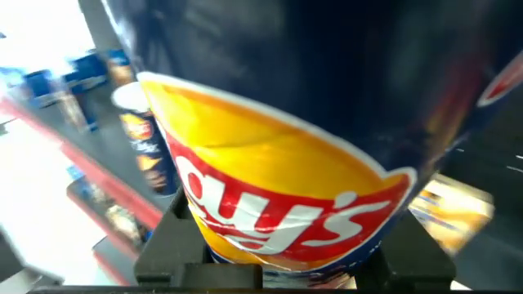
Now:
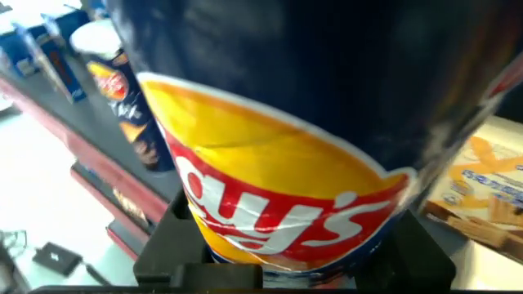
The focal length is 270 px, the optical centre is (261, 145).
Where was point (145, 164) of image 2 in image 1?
[153, 188]
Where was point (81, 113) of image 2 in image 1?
[94, 142]
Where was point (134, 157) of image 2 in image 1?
[143, 180]
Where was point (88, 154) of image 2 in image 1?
[103, 177]
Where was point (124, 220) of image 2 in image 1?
[117, 236]
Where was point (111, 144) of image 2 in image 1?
[123, 169]
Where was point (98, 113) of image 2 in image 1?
[109, 142]
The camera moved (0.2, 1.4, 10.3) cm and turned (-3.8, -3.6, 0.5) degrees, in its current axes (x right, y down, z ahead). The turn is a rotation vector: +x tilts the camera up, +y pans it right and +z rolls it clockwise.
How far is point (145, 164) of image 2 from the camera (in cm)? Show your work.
In image 1: (153, 188)
Lens distortion: small
With the camera's turn undone = (153, 188) rotated by (3.8, 3.6, -0.5) degrees = (173, 170)
Disparity in x = 173 - 145 = 28 px
Pixels from centre = 173 - 261 = -88 px
Depth = (focal length * move right - pixels from centre * move ahead) / disparity = (270 * 0.2 - (-88) * 10.3) / 28 = (54 - (-906.4)) / 28 = 960.4 / 28 = 34.3 cm
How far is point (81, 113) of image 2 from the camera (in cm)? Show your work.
In image 1: (94, 142)
Lens distortion: small
With the camera's turn undone = (94, 142) rotated by (3.8, 3.6, -0.5) degrees = (116, 126)
Disparity in x = 116 - 81 = 35 px
Pixels from centre = 116 - 261 = -145 px
Depth = (focal length * move right - pixels from centre * move ahead) / disparity = (270 * 0.2 - (-145) * 10.3) / 35 = (54 - (-1493.5)) / 35 = 1547.5 / 35 = 44.2 cm
